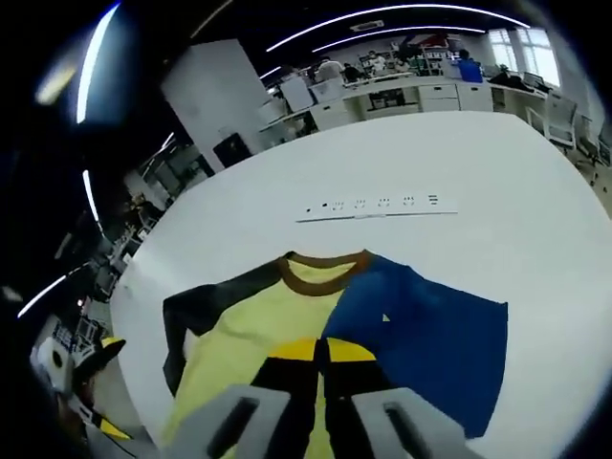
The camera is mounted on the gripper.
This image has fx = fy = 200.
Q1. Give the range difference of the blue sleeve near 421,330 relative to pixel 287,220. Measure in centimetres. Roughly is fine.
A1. -24

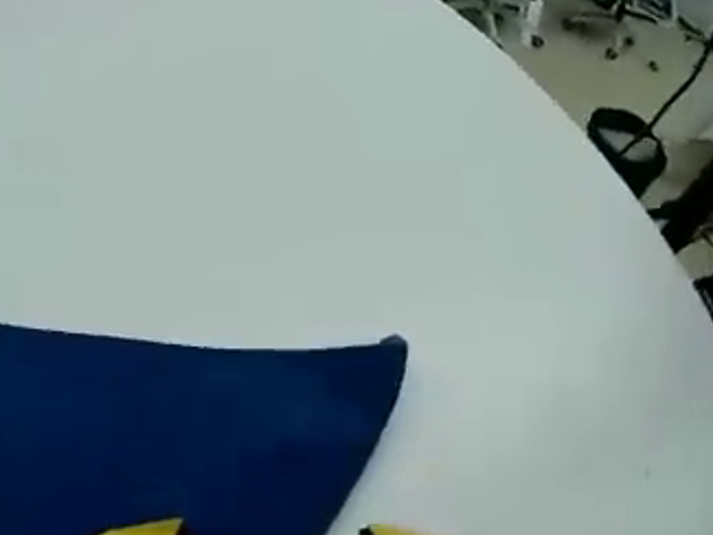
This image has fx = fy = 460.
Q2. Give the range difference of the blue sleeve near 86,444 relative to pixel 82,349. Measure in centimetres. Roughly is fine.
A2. -2

